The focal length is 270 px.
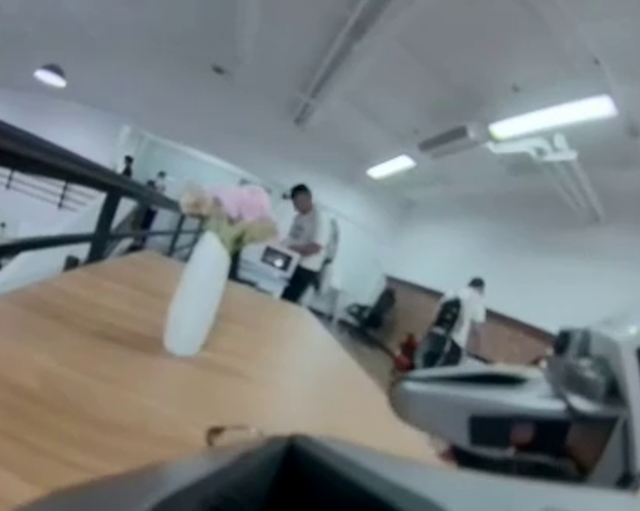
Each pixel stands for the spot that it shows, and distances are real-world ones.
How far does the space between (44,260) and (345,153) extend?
536.3 cm

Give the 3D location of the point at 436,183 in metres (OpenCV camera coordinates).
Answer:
(2.155, -1.358, 4.997)

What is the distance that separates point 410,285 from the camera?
16.505 feet

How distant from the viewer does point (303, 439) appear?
0.296 feet

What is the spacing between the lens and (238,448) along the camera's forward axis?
3.12 inches

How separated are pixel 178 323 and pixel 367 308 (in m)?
5.213

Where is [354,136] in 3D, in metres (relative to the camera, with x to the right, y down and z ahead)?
(0.641, -2.149, 4.877)

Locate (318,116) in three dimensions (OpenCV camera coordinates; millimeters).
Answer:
(6, -2335, 4461)

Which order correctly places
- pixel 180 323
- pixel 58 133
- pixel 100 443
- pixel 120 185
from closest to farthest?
pixel 100 443 < pixel 180 323 < pixel 120 185 < pixel 58 133

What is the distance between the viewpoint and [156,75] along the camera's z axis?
3.963 metres

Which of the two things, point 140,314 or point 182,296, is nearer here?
point 182,296

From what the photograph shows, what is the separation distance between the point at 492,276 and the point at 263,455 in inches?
170.07

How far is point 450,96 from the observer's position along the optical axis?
9.874ft

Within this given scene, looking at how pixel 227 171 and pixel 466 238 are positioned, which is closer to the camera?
pixel 466 238

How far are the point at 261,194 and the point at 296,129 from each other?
5.340 metres

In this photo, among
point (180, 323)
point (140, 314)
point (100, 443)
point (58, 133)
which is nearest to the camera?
point (100, 443)

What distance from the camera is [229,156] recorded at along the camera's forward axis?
484.5 cm

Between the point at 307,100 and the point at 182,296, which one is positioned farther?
the point at 307,100

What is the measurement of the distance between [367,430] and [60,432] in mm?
425

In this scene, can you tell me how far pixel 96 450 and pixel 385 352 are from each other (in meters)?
5.026

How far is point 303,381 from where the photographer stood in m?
0.490

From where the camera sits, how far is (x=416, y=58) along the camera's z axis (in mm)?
2683

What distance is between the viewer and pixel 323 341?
2.790ft
